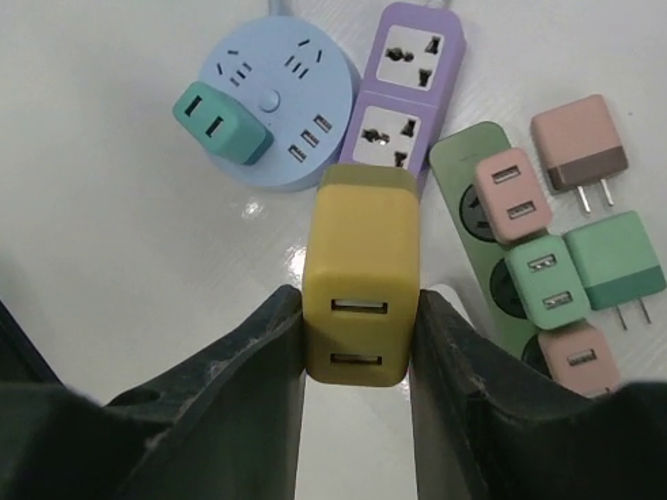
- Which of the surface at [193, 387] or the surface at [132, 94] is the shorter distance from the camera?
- Between the surface at [193, 387] and the surface at [132, 94], the one more in the foreground is the surface at [193, 387].
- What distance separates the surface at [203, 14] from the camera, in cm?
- The surface at [203, 14] sits 37.6 centimeters from the camera.
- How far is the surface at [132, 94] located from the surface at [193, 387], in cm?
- The Euclidean distance from the surface at [132, 94] to the surface at [193, 387] measures 36.8 centimeters.
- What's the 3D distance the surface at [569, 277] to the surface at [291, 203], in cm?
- The distance of the surface at [569, 277] from the surface at [291, 203] is about 18.7 centimeters.
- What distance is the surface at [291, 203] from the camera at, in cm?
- The camera is separated from the surface at [291, 203] by 35.8 centimeters.
